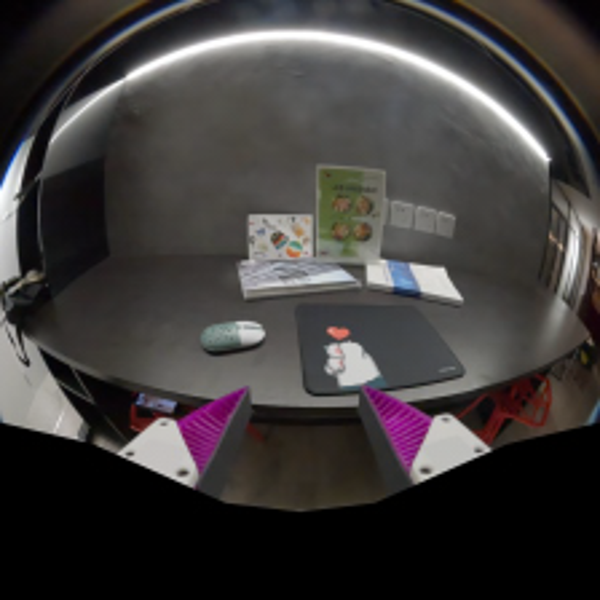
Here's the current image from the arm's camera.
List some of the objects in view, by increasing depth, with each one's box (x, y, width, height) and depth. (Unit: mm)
green and white computer mouse: [201, 321, 64, 33], 357 mm
black mouse pad: [297, 305, 166, 91], 382 mm
gray book: [238, 260, 124, 40], 603 mm
white book with blue band: [367, 260, 96, 45], 631 mm
green menu sign: [316, 166, 70, 99], 653 mm
white illustrated card: [249, 214, 64, 46], 730 mm
white wall socket: [388, 201, 27, 27], 734 mm
white wall socket: [437, 212, 18, 26], 738 mm
white wall socket: [415, 206, 22, 27], 739 mm

